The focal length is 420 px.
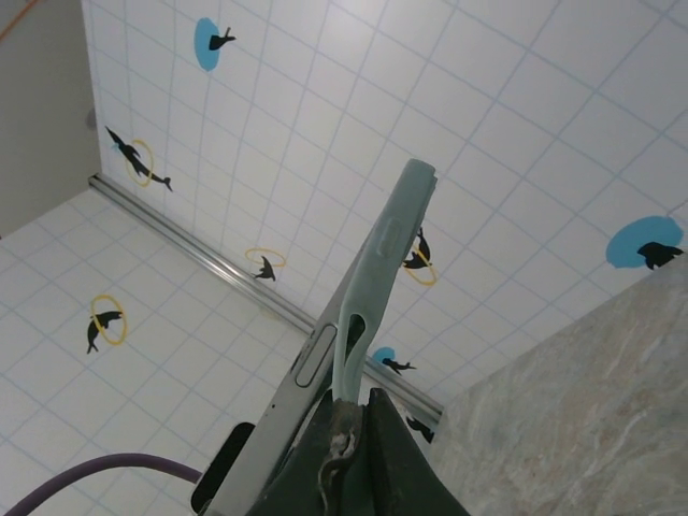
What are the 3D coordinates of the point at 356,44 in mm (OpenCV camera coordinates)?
(10, -268, 525)

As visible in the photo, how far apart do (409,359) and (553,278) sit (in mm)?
369

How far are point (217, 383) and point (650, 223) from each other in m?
0.750

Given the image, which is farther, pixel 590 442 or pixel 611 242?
pixel 611 242

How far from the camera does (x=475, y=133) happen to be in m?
0.525

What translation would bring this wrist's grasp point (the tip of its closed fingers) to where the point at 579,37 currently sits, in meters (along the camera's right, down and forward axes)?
(0.229, -0.256, 0.320)

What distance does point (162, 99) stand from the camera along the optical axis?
0.737 m

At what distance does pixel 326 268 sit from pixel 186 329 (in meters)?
0.317

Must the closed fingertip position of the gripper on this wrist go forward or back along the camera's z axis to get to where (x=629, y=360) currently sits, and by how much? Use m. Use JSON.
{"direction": "forward", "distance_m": 0.351}

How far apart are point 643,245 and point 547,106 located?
0.693ft

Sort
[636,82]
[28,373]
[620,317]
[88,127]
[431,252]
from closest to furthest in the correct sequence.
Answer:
[636,82], [620,317], [431,252], [28,373], [88,127]

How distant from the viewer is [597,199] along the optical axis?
0.503 m

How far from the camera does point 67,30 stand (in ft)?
2.319

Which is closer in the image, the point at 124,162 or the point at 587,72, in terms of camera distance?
the point at 587,72

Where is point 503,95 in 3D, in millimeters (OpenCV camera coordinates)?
(179, -188, 482)

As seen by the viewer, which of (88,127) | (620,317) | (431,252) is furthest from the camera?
(88,127)

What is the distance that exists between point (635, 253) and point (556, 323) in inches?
6.57

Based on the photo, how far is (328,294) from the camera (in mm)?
866

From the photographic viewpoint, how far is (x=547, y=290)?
615 mm

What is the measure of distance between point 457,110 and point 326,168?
231mm

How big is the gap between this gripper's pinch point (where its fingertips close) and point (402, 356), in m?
0.808

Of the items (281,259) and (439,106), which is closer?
(439,106)

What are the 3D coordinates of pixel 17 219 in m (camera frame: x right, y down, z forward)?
(-0.666, -0.078, 0.838)

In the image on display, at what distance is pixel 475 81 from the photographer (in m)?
0.486

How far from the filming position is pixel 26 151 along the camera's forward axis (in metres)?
0.776

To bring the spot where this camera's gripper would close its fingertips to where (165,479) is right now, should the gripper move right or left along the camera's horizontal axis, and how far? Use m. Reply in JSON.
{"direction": "left", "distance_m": 0.308}

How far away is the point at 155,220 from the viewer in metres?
0.946
